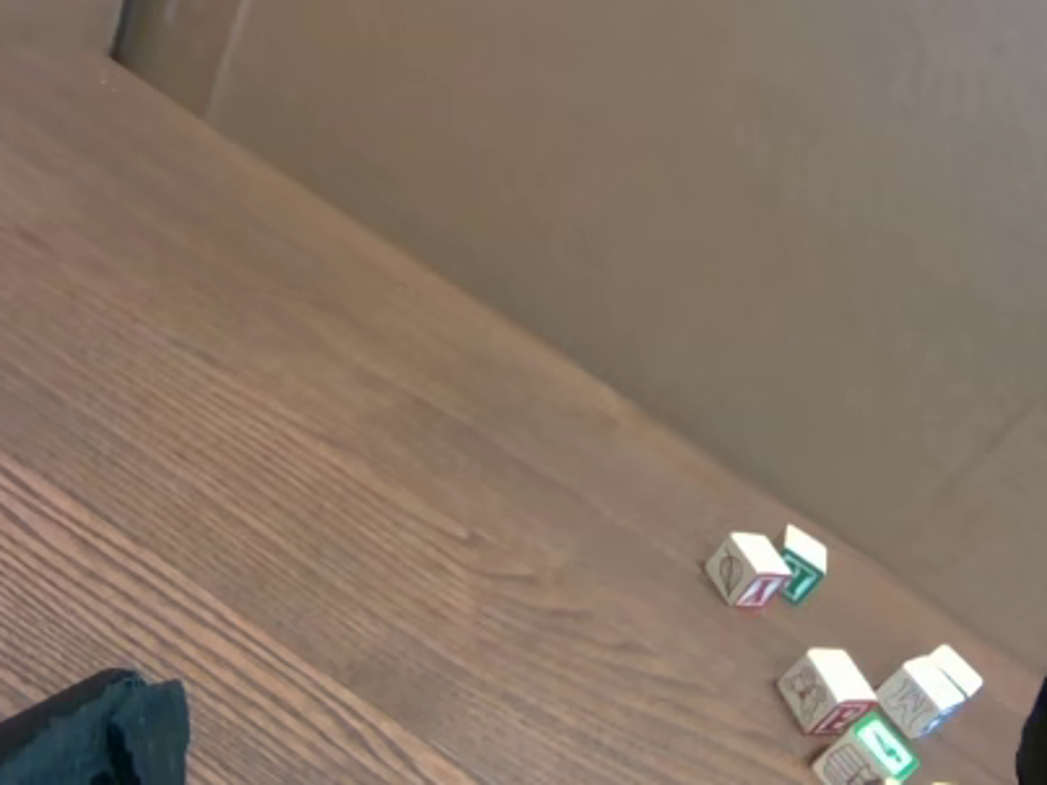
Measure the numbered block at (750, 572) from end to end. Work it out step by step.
Real span ≈ 3.9 cm
Endpoints: (723, 545), (773, 595)
Apparent span = √((773 − 723)² + (595 − 545)²) = 71 px
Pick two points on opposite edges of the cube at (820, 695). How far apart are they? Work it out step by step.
Real span ≈ 3.8 cm
Endpoints: (795, 715), (855, 668)
Apparent span = √((855 − 795)² + (715 − 668)²) = 76 px
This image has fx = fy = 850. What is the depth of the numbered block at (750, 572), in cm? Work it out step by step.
Depth = focal length × real span / apparent span = 850 × 3.9 / 71 = 46.7 cm
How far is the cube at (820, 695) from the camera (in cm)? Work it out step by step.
Depth = focal length × real span / apparent span = 850 × 3.8 / 76 = 42.5 cm
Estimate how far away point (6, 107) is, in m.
0.51
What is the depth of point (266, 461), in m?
0.38
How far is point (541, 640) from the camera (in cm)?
37.4
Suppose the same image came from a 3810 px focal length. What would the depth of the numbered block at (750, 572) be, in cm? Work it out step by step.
Depth = focal length × real span / apparent span = 3810 × 3.9 / 71 = 209.3 cm
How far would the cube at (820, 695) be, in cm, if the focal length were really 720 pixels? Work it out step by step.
Depth = focal length × real span / apparent span = 720 × 3.8 / 76 = 36.0 cm
